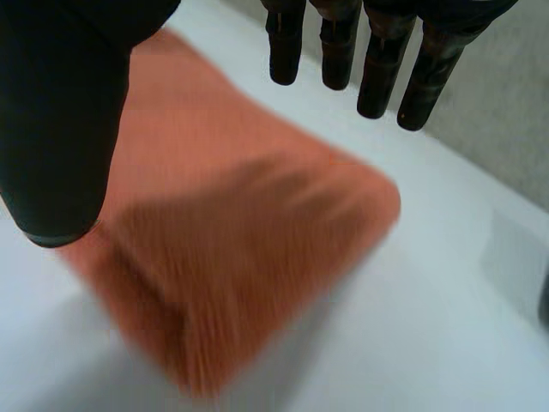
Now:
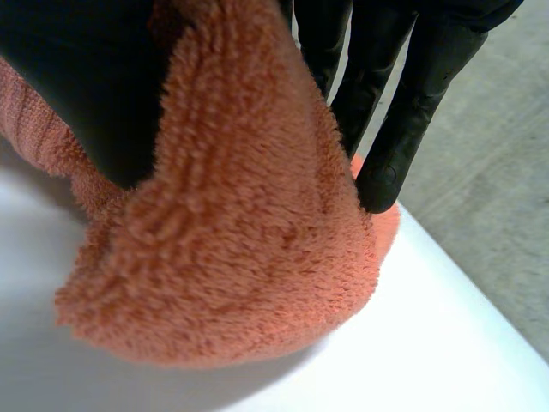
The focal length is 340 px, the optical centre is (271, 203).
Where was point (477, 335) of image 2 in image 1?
[366, 127]
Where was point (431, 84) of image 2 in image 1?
moved
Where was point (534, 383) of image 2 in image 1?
[414, 148]
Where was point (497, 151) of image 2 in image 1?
out of view
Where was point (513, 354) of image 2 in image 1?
[402, 137]
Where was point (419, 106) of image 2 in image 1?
moved
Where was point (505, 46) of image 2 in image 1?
out of view
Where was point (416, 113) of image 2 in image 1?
moved
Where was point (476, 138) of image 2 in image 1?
out of view
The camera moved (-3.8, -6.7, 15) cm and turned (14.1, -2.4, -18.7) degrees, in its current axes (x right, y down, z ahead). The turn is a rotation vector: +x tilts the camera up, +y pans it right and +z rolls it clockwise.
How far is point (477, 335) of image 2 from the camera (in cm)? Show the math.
In image 1: (366, 127)
Lens distortion: small
Without the rotation = (366, 127) rotated by (-14.1, 2.4, 18.7) degrees = (386, 247)
Shift in x = 386 - 477 = -91 px
Pixels from centre = 386 - 271 = 115 px
Depth = (focal length * move right - pixels from centre * move ahead) / shift = (340 * (-3.8) - 115 * 15) / (-91) = (-1292 - 1725) / (-91) = -3017 / (-91) = 33.2 cm
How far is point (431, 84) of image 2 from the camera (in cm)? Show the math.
In image 1: it moved, so can't triangulate
Depth by eye: about 11.1 cm
